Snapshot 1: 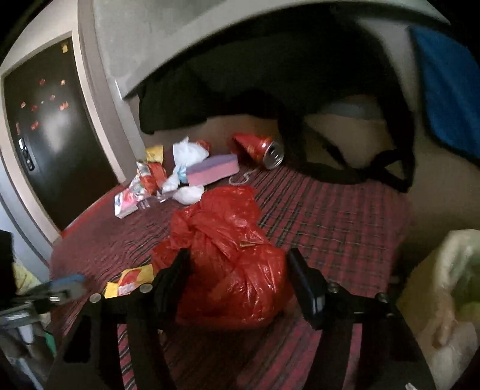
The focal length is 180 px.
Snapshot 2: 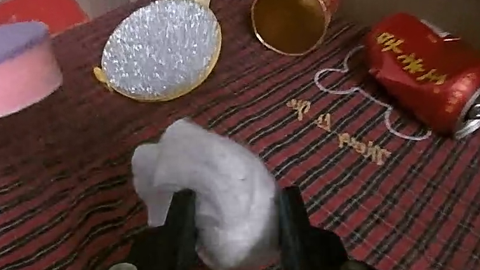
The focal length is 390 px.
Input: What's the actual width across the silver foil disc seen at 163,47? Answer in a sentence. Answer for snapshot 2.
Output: In reality, the silver foil disc seen at 163,47 is 105 mm wide.
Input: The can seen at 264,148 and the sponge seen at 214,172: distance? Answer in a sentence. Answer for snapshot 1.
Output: As the crow flies, the can seen at 264,148 to the sponge seen at 214,172 is 93 mm.
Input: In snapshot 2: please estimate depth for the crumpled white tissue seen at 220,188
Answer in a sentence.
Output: From where the picture was taken, the crumpled white tissue seen at 220,188 is about 107 mm away.
